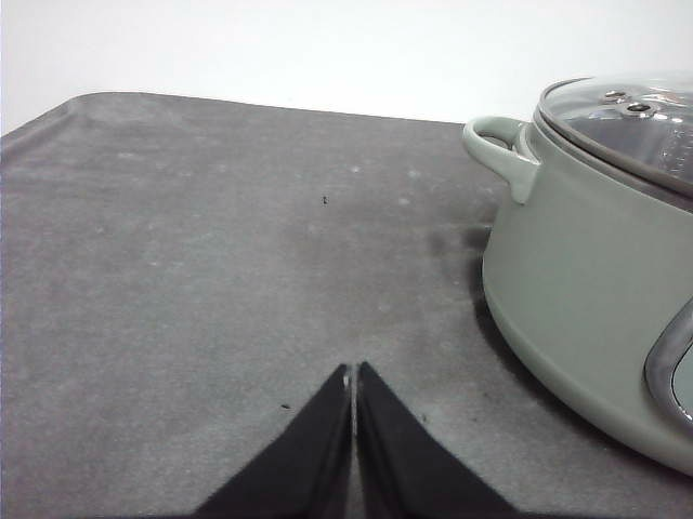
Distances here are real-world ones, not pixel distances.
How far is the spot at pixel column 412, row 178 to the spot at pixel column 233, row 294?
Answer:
about 0.269 meters
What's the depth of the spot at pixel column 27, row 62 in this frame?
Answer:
about 0.670 meters
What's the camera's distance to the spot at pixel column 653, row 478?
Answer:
about 0.242 meters
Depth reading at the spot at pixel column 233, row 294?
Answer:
about 0.333 meters
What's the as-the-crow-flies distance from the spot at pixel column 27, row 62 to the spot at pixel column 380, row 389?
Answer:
about 0.791 meters
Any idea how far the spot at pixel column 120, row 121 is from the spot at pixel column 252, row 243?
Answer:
about 0.328 meters
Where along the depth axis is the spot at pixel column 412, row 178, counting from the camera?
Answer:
about 0.533 meters
